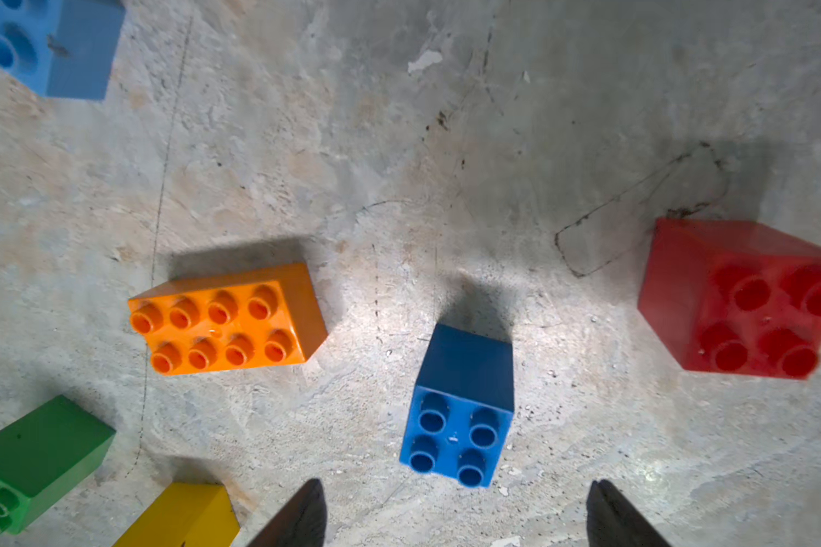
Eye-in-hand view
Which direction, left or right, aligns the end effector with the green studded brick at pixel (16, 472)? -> left
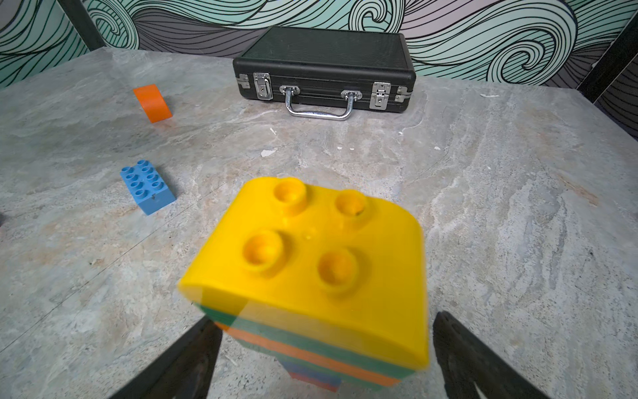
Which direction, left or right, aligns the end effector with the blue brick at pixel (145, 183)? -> left
